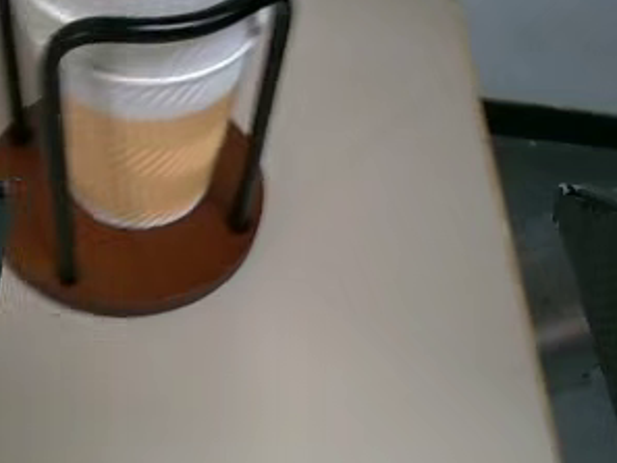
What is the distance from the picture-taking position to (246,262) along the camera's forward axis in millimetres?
297

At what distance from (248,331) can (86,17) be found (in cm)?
13.1

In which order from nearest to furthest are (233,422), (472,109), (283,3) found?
(283,3), (233,422), (472,109)

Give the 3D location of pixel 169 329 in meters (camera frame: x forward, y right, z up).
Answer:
(0.278, -0.047, -0.033)

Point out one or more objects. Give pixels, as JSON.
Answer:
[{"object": "wire cup holder", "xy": [133, 260]}]

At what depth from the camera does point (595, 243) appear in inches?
3.99

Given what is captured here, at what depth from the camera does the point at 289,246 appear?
1.001 ft

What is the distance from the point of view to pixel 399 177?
33.3cm

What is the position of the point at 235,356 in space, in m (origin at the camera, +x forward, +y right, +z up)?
(0.279, -0.025, -0.042)

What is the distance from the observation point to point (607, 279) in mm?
99

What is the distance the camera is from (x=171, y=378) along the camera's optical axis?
0.270 m

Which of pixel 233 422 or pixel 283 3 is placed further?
pixel 233 422

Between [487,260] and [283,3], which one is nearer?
[283,3]

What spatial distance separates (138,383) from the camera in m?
0.266

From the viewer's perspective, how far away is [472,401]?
0.290m

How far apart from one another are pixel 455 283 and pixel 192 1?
0.161m

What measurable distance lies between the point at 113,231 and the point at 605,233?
208mm

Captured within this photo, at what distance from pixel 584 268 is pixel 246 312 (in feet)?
0.633
